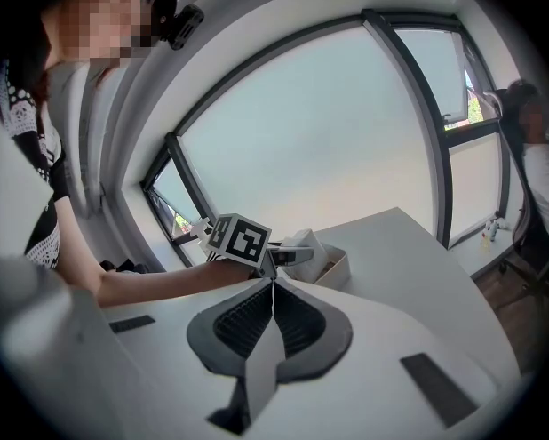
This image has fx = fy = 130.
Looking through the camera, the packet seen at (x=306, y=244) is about 0.294 meters away.
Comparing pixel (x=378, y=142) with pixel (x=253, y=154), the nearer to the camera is pixel (x=378, y=142).
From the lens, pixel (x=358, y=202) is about 0.734 meters away.
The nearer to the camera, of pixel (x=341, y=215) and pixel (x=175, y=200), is pixel (x=341, y=215).
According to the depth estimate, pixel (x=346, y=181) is 0.709 meters from the camera.
